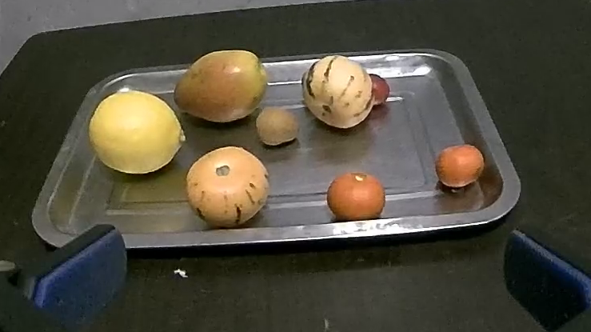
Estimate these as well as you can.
(1) If told to leave out the wider object, which of the orange at (356, 194) or the lemon would you keep? Answer in JSON.
Solution: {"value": "the orange"}
(2) Suppose the tray at (478, 109) gets bumped leftward in the photo. Does that move it toward the centre? Answer in JSON.
Solution: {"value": "yes"}
(3) Suppose wrapping paper unrolled sideways across the frame reached the lemon first and the pale squash second. Which edge, left or right, did it start at? Answer in JSON.
Solution: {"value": "left"}
(4) If the mango were in the middle of the frame, which direction, right or left, would the camera turn to put the orange at (356, 194) there instead? Answer in JSON.
Solution: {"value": "right"}
(5) Sliding a ruler held flat across the picture from its top edge downward, which of the orange at (356, 194) or the mango does the ruler reach first? Answer in JSON.
Solution: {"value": "the mango"}
(6) In the camera image, which way should you not move to go from the mango toward the orange at (356, 194), left or right? Answer in JSON.
Solution: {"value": "left"}
